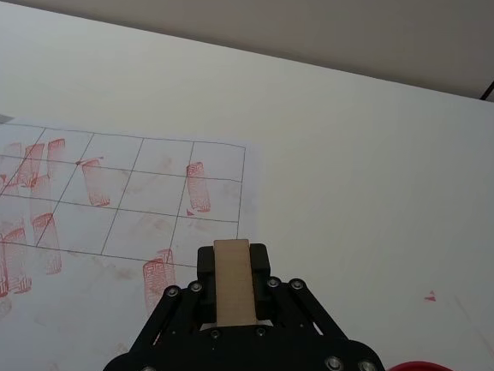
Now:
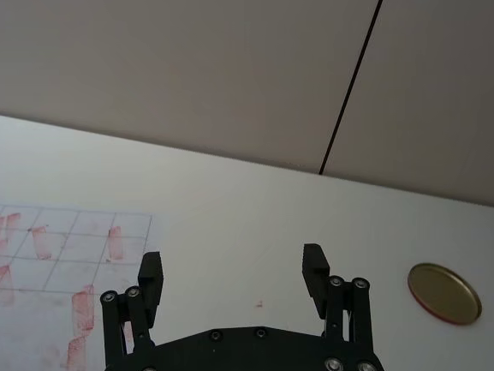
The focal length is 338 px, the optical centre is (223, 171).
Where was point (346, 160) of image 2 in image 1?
out of view
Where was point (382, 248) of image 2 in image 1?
out of view
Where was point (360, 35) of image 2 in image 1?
out of view
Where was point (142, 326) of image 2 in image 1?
on the gripper
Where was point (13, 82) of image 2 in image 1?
out of view
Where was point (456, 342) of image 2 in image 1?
out of view
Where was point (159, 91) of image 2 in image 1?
out of view
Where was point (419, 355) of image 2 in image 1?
out of view
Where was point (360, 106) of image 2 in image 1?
out of view
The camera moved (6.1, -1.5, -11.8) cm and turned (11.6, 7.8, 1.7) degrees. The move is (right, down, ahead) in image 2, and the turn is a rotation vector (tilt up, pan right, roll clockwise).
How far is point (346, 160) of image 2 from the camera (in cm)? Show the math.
In image 1: out of view, so can't triangulate
Depth ≈ 43.3 cm
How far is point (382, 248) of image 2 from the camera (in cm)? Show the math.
In image 1: out of view, so can't triangulate
Depth ≈ 36.6 cm
